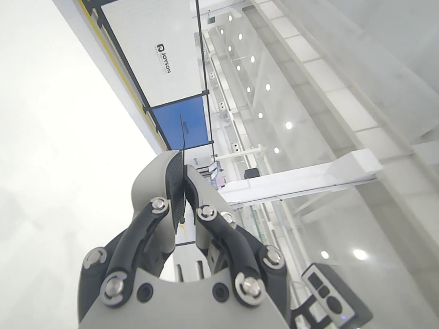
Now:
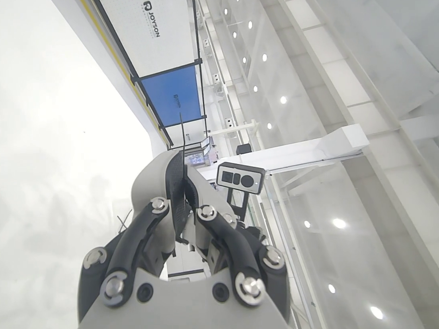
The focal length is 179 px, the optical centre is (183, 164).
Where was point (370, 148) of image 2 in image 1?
[384, 173]
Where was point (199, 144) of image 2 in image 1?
[207, 168]
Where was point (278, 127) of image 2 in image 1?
[286, 152]
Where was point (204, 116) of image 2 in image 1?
[211, 142]
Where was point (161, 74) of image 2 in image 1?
[171, 104]
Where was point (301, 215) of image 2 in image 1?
[318, 244]
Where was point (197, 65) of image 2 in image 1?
[204, 96]
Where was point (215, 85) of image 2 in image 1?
[221, 112]
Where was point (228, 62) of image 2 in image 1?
[233, 91]
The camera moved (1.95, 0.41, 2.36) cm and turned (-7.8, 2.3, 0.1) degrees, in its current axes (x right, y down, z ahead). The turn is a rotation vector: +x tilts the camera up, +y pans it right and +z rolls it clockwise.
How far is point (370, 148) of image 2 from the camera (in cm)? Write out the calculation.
Match in image 1: (384, 173)
Lens distortion: small
Corrected for the turn = (384, 173) rotated by (7.8, -2.3, -0.1) degrees = (369, 148)
Shift in x = 369 - 370 = -1 px, too small to triangulate
Depth by eye ≈ 291.3 cm
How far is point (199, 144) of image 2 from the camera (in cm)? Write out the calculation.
Match in image 1: (207, 168)
Lens distortion: small
Corrected for the turn = (207, 168) rotated by (7.8, -2.3, -0.1) degrees = (200, 144)
Shift in x = 200 - 199 = 1 px, too small to triangulate
Depth by eye ≈ 363.0 cm
